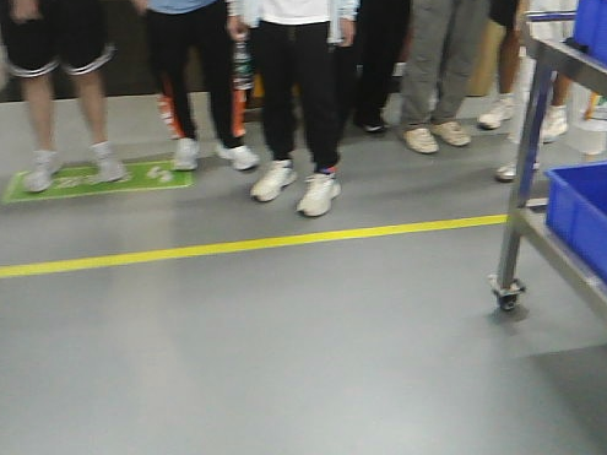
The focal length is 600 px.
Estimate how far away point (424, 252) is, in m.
2.224
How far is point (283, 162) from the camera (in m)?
2.611
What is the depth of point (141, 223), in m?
2.428
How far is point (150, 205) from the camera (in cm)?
249.5
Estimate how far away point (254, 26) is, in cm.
223.2
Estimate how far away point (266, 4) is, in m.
2.196
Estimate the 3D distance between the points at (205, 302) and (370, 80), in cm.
156.3
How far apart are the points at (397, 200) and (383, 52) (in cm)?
88.7
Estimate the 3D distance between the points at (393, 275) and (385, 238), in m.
0.248
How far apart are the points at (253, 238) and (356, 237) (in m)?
0.394
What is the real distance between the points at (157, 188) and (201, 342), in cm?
99.9
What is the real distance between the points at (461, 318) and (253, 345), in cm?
66.0
